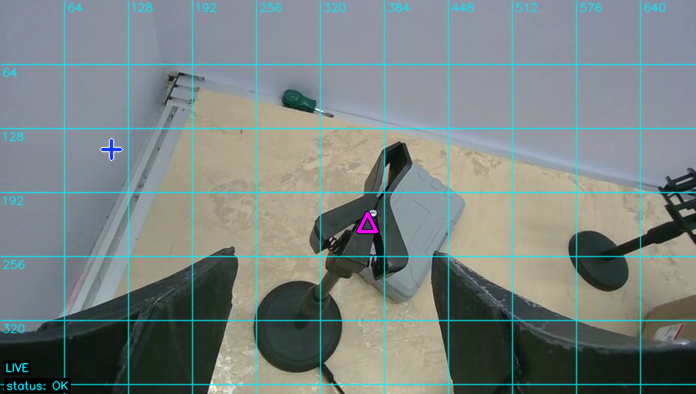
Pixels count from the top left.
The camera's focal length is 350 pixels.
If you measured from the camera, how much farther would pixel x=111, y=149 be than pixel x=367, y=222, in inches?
Roughly 11.4 in
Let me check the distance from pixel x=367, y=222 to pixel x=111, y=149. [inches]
Roughly 17.7 in
